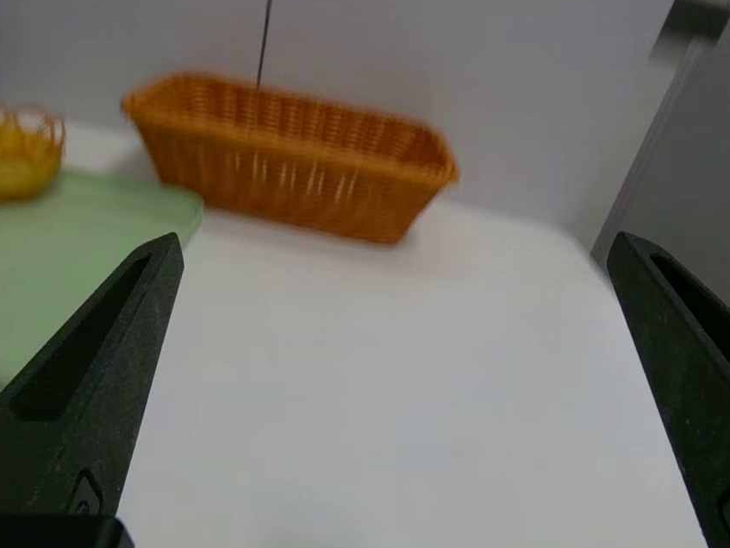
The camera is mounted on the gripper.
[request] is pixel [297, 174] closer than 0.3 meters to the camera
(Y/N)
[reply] N
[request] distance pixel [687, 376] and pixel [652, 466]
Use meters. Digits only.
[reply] 0.295
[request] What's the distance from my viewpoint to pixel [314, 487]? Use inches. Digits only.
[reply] 10.4
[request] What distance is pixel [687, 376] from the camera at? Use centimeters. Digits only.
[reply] 9.0
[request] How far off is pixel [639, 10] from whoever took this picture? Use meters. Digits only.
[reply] 0.579
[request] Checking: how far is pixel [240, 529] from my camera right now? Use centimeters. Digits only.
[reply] 23.6
